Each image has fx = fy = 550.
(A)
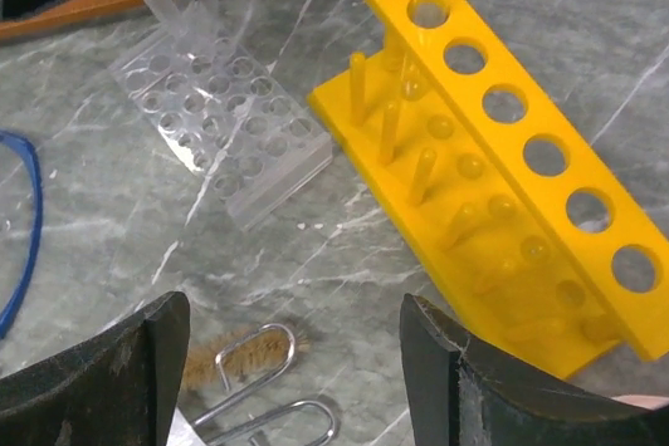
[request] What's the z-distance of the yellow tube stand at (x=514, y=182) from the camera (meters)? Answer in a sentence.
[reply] I'd say 0.253 m.
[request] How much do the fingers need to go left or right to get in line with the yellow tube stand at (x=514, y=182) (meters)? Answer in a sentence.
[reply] That's 0.099 m right.
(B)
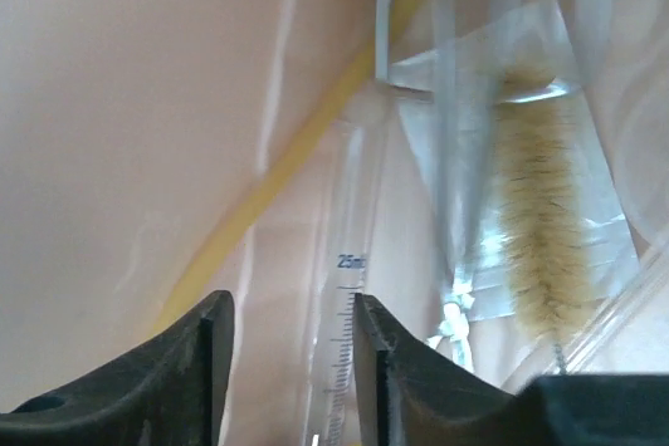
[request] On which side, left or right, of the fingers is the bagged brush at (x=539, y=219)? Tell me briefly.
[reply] From what I can see, right.
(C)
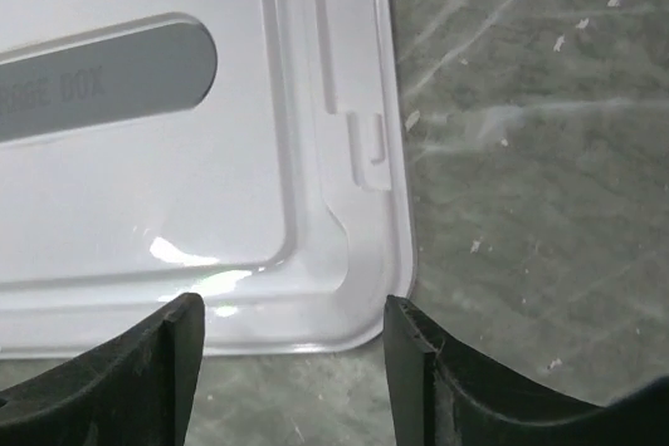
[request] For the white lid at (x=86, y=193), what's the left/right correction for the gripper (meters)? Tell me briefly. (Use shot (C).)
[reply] Best guess: 0.085 m left.
